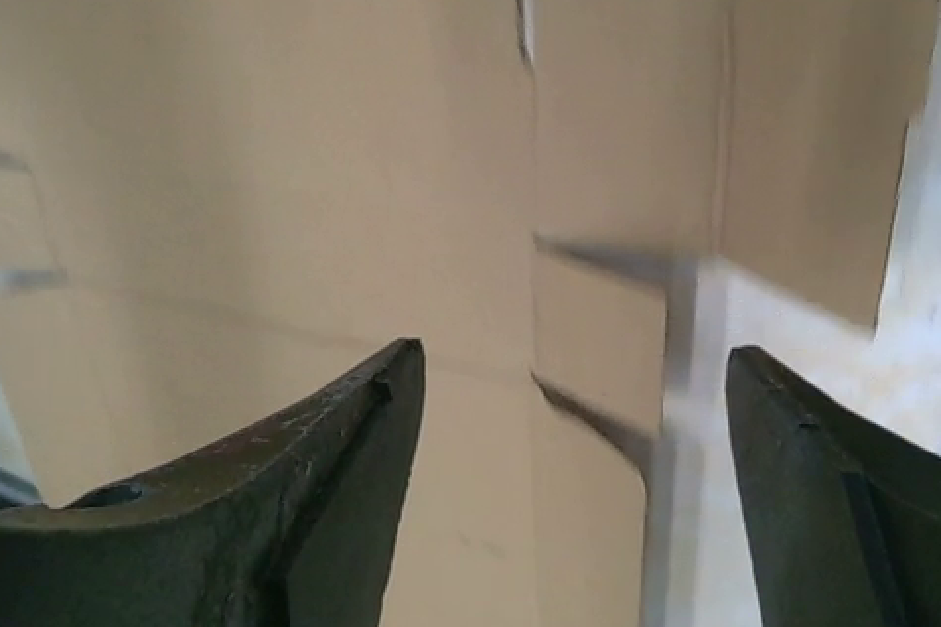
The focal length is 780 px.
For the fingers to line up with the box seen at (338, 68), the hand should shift 3 inches left.
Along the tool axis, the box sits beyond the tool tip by 6 inches.
